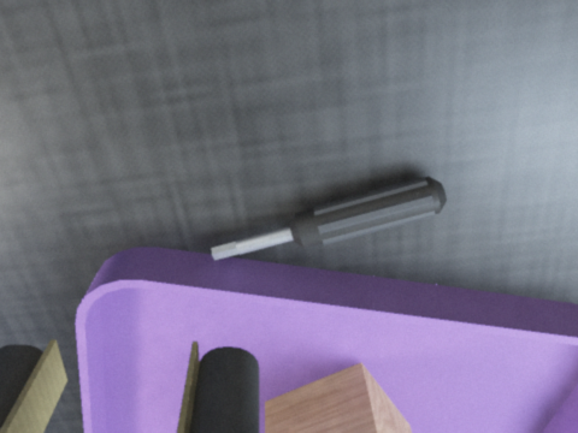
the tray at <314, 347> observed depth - 20 cm
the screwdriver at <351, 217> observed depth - 15 cm
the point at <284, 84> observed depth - 15 cm
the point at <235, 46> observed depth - 14 cm
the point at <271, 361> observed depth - 20 cm
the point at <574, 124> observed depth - 16 cm
